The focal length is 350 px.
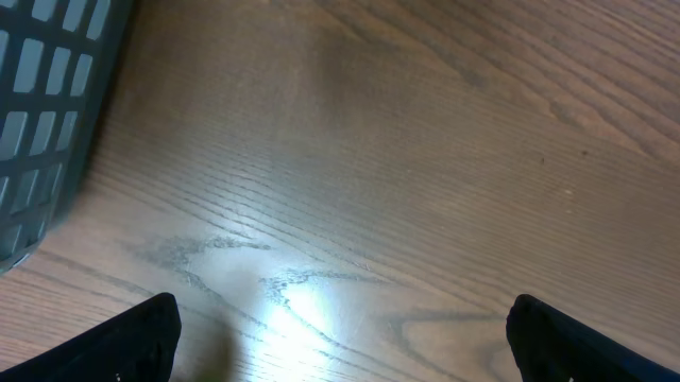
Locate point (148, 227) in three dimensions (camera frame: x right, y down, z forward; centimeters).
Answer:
(-16.0, 2.9, 28.2)

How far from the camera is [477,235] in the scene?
302 millimetres

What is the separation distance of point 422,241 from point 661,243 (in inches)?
8.89

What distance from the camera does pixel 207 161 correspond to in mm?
275

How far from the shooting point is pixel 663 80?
0.287 meters

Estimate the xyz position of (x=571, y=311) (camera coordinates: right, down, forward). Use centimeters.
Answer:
(21.6, 11.3, 32.3)

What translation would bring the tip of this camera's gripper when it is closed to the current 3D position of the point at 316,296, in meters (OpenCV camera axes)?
(-0.022, 0.058, 0.208)

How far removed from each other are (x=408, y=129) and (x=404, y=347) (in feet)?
0.651

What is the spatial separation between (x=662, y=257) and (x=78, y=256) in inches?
20.40

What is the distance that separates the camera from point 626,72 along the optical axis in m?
0.284

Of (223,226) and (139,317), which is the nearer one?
(139,317)

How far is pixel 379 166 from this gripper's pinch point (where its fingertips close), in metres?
0.200

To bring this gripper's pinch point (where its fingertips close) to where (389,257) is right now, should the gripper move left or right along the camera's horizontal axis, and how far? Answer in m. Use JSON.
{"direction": "right", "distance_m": 0.042}

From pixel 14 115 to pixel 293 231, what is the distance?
18.6 cm

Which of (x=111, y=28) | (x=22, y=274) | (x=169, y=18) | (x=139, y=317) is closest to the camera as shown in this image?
(x=139, y=317)

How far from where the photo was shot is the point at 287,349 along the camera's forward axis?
1.021 feet

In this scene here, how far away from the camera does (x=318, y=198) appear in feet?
0.942

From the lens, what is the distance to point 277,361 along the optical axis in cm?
31.3

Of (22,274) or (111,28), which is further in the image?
(22,274)

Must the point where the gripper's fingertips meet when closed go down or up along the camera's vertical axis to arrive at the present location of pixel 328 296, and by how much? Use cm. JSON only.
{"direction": "down", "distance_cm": 5.9}

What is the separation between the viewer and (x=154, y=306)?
3.44 inches

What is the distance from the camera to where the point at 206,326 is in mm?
302

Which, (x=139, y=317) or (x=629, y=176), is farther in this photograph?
(x=629, y=176)

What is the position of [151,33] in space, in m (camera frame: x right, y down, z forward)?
(-0.143, -0.118, 0.255)

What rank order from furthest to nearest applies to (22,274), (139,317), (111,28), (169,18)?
(22,274)
(169,18)
(111,28)
(139,317)

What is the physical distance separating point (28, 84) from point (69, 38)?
3.5 cm

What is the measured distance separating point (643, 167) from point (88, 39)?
433mm
